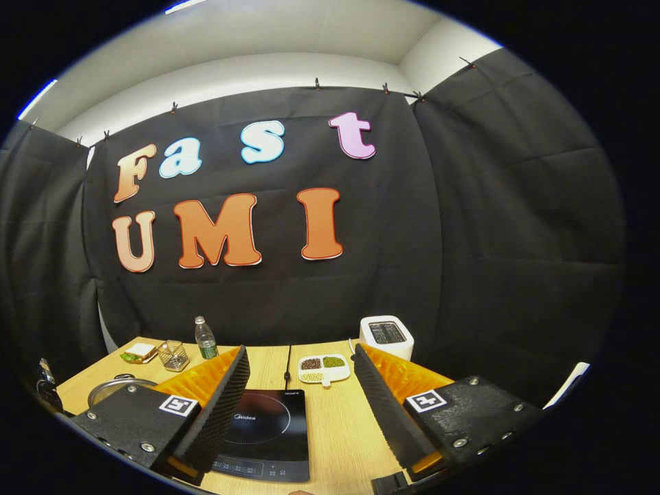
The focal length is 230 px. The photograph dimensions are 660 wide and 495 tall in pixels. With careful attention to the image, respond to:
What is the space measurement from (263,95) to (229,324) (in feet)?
4.32

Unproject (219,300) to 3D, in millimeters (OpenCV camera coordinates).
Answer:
(-464, 260, 827)

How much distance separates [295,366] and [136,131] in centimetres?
159.8

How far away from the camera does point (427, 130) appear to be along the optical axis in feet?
3.12

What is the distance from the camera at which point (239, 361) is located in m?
0.11

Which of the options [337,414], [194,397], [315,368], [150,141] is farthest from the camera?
[150,141]

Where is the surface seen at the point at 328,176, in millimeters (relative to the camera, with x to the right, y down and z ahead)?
(0, -342, 893)

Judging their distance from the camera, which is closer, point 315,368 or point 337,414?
point 337,414

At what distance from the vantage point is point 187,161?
30.99 inches

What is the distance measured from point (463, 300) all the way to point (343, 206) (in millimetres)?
727

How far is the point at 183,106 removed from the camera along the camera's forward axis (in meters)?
0.80

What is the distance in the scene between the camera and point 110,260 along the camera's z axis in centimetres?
69.3

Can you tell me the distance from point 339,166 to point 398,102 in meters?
0.66

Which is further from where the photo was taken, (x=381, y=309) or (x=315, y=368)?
(x=381, y=309)

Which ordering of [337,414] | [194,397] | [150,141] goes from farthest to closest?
[150,141]
[337,414]
[194,397]

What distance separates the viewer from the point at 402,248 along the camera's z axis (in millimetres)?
941

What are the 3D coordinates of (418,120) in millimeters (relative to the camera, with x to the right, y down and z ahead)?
(544, -820, 993)

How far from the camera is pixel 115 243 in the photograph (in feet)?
2.30

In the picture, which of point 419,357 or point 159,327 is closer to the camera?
point 159,327

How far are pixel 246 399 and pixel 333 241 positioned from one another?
71.5 cm

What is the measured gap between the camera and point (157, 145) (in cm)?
74.5

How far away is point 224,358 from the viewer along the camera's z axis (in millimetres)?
114

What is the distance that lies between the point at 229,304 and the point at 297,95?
1211 millimetres
